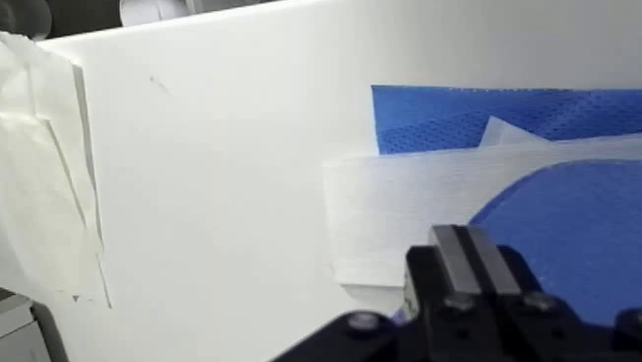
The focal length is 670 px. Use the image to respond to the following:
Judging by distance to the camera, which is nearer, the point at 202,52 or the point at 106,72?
the point at 202,52

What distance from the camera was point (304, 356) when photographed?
0.11 meters

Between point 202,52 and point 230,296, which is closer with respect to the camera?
point 202,52

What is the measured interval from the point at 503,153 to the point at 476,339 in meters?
0.21

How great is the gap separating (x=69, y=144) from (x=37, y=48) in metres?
0.09

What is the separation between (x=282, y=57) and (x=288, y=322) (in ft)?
0.64

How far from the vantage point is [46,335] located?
0.80 m

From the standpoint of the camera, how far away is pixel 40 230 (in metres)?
0.71

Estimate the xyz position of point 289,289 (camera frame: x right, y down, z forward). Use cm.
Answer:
(-2.2, 7.7, 47.6)

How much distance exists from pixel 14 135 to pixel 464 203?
0.50 metres

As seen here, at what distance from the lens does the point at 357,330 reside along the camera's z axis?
0.387 feet

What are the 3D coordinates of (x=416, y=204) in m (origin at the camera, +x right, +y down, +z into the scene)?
(0.050, 0.013, 0.352)

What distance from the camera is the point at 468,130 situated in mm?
327

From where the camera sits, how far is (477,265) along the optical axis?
0.491 feet

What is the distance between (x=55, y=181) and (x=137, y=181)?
13.3 centimetres

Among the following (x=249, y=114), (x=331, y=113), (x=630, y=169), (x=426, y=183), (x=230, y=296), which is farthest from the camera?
(x=230, y=296)

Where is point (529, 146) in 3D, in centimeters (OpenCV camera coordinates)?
(9.4, -1.5, 30.3)

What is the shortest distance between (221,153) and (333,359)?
0.38m

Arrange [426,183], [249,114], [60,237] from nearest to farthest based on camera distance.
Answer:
[426,183]
[249,114]
[60,237]

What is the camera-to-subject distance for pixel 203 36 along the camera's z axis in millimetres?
446

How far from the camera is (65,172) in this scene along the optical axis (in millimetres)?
625

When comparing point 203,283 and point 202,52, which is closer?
point 202,52

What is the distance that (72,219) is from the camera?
652 mm
